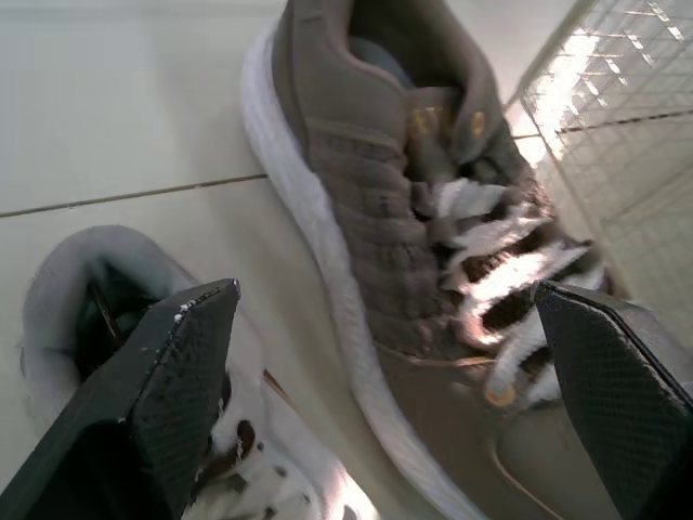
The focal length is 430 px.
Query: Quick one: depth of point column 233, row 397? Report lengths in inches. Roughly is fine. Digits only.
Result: 5
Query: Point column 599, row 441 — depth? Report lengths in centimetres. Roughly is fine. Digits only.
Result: 7
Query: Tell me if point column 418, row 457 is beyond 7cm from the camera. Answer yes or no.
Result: Yes.
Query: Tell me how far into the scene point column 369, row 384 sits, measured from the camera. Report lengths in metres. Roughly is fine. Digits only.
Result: 0.16
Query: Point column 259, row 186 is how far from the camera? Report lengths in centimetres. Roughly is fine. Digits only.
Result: 21
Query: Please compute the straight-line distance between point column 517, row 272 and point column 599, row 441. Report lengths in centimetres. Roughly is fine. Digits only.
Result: 7
